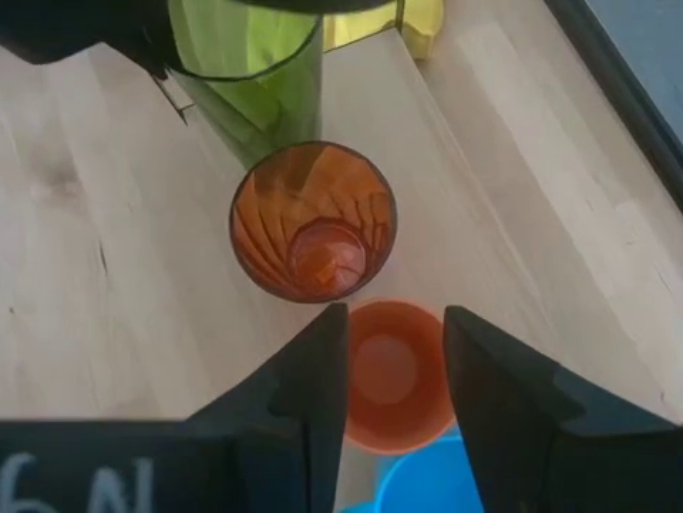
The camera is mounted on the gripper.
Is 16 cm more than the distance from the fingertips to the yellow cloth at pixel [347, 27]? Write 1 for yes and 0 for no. 0
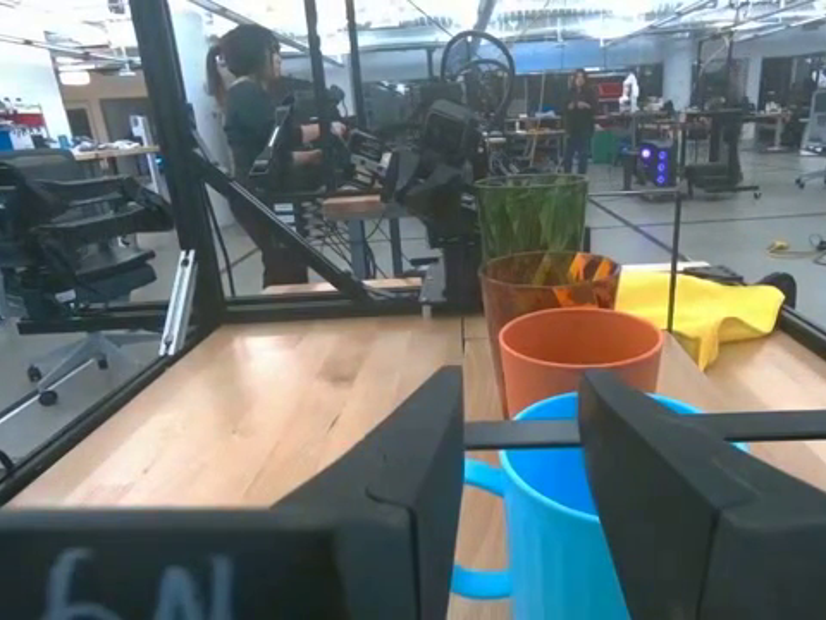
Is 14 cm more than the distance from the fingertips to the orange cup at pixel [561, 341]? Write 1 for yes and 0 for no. 0
